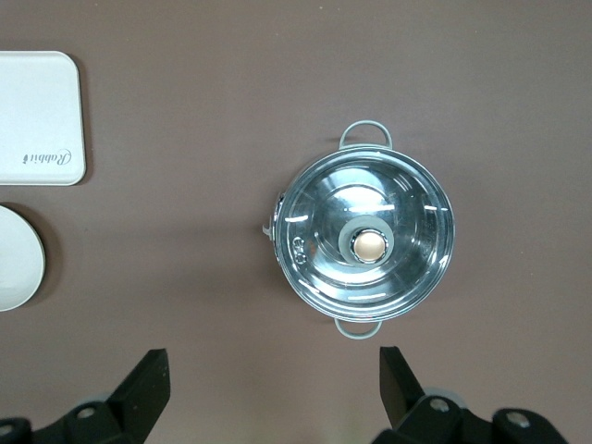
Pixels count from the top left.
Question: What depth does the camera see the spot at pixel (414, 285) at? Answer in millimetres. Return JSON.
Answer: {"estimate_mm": 514}

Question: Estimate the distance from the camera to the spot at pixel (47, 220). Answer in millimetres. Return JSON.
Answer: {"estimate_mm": 638}

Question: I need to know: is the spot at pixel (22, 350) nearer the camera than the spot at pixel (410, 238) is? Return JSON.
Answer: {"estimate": false}

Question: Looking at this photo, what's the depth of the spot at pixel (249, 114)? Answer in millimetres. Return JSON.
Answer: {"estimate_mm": 594}

